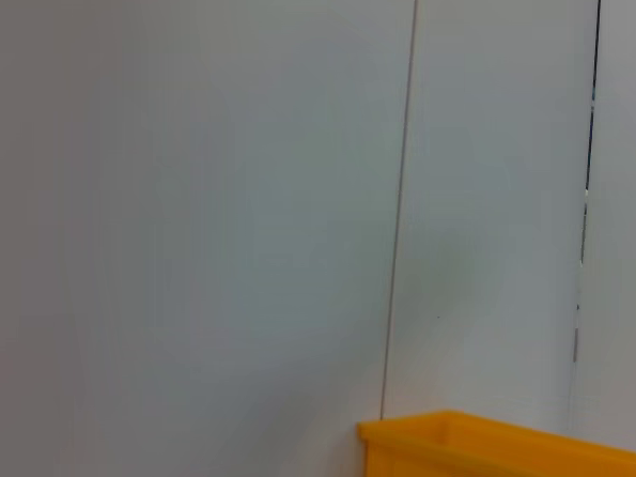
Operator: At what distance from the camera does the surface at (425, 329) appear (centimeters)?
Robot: around 61.4cm
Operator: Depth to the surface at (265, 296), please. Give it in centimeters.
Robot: around 46.7cm
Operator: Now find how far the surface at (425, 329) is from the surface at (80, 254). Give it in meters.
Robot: around 0.349m
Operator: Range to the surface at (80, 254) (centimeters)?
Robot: around 36.8cm
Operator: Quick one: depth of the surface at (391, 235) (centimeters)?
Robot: around 57.0cm
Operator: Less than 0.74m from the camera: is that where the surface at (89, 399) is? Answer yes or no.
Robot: yes
